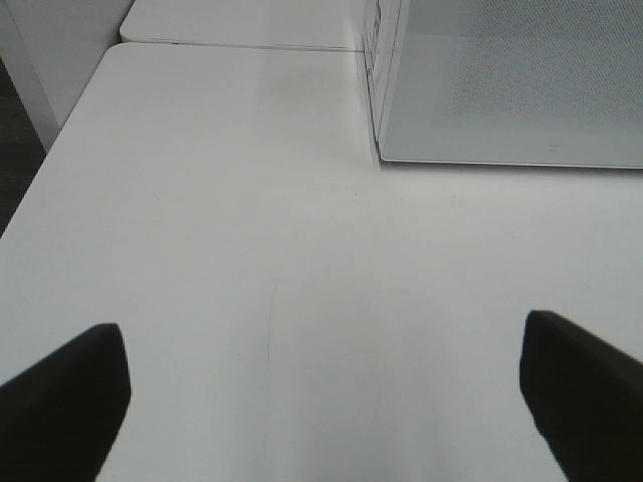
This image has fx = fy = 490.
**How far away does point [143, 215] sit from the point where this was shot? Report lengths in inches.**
Somewhere near 18.8 inches.

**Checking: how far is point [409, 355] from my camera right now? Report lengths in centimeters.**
About 38.9 centimeters from the camera.

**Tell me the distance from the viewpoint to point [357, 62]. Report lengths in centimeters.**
Close to 67.9 centimeters.

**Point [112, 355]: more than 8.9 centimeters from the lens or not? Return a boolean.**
True

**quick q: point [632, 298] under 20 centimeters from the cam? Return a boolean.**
False

